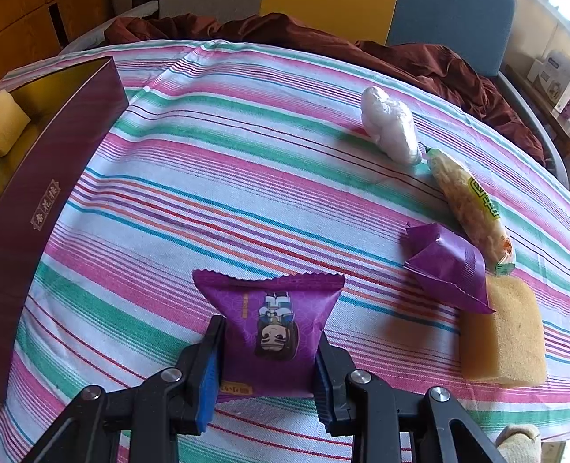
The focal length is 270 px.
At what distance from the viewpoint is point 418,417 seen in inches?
2.41

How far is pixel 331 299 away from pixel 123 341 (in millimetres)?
99

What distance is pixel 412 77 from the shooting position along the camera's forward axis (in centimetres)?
30.3

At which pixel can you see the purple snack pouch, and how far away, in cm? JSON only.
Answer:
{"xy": [273, 324], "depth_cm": 9.1}

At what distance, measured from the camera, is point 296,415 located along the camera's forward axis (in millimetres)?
101

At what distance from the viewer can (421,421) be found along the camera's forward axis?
0.198 feet

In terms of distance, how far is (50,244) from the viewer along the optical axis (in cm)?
12.9

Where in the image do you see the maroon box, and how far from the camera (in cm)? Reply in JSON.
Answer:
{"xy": [30, 227], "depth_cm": 11.1}

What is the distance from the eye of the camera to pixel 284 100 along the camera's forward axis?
0.22m

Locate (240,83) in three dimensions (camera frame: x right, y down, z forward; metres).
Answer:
(-0.039, -0.140, 0.226)

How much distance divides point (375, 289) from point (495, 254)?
8.8 centimetres

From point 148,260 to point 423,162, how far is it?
0.697ft

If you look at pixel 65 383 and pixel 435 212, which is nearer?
pixel 65 383

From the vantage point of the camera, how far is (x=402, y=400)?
68mm

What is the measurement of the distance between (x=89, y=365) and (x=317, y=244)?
5.44 inches

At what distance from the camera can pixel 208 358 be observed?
0.266 feet

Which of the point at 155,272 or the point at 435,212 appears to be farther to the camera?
the point at 435,212

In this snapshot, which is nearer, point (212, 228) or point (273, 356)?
point (273, 356)

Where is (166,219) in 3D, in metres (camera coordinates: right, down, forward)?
(-0.067, -0.008, 0.144)
